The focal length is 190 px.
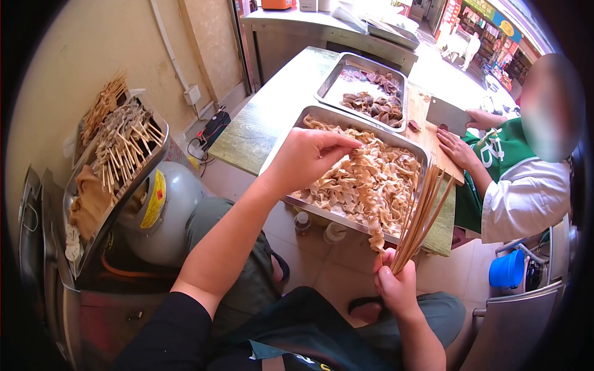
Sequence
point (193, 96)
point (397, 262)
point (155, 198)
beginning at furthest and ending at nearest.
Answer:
point (193, 96)
point (155, 198)
point (397, 262)

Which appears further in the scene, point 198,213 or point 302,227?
point 302,227

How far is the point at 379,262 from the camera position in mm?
275

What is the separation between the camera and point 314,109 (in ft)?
1.456

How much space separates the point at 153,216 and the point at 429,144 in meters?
0.732

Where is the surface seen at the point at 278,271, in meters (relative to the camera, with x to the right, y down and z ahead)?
(-0.064, 0.373, 0.729)

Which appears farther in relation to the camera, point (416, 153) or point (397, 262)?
point (416, 153)

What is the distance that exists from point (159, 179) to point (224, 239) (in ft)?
0.837

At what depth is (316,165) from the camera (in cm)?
25.6

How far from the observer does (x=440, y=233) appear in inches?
13.44

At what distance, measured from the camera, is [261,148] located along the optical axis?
43.1 centimetres

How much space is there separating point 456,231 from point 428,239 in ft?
1.403

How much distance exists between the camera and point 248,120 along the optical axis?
0.474m

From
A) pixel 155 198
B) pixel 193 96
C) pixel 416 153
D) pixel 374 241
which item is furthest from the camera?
pixel 193 96

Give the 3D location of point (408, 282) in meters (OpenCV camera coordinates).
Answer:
(0.182, 0.159, 0.229)

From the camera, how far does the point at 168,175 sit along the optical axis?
0.421 meters

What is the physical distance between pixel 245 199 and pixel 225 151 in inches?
8.43

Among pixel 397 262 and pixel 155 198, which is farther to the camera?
pixel 155 198

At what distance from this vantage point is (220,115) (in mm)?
995

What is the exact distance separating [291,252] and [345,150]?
67.6 cm

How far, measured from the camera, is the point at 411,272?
238mm

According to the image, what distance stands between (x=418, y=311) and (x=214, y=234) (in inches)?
14.72

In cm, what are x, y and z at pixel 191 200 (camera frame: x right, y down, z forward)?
(-27.2, 4.9, 45.2)
